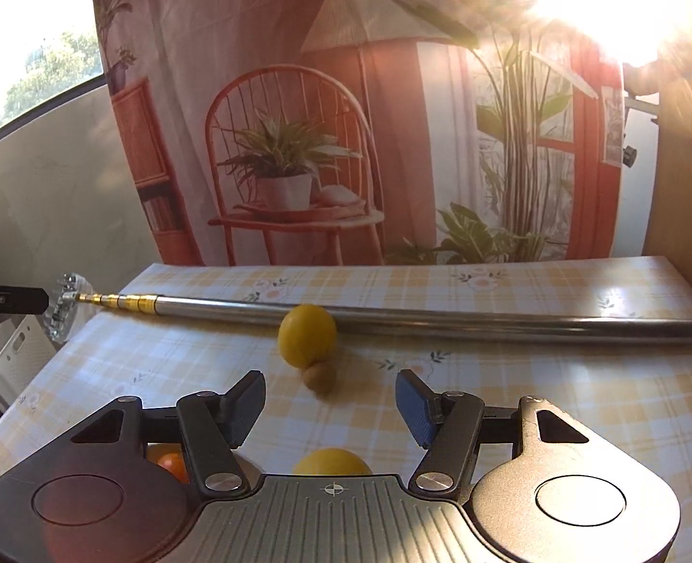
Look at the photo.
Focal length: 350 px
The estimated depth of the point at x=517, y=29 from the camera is 0.451 m.
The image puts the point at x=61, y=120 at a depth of 0.873 m.
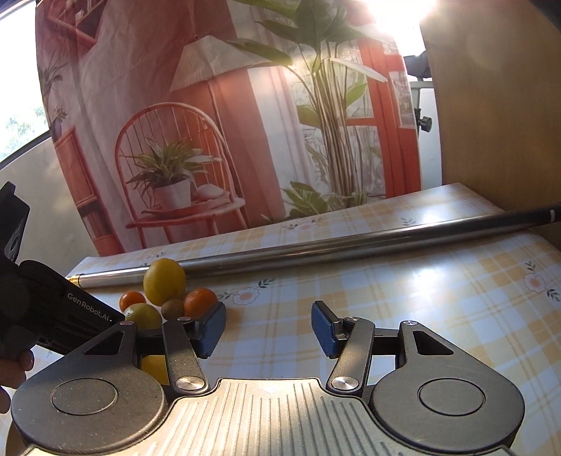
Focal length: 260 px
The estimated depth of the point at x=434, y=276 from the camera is 0.228 m.
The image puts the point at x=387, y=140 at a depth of 0.566 m.
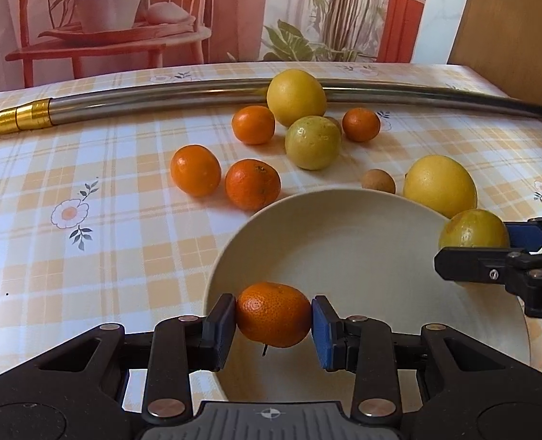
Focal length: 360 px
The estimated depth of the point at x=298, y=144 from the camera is 0.285 m.
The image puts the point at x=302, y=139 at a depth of 0.282 m.
